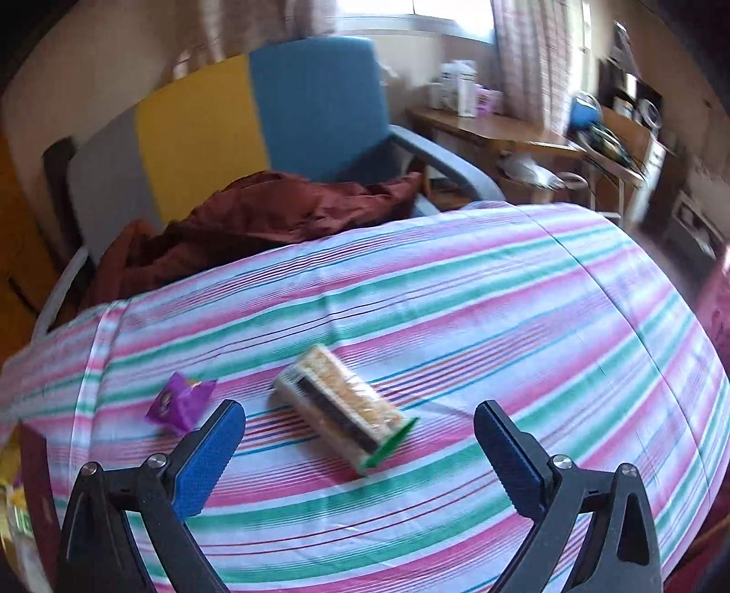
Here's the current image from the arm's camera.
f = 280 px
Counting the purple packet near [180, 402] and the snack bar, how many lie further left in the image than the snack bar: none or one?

One.

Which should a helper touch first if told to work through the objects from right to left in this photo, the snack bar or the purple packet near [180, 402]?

The snack bar.

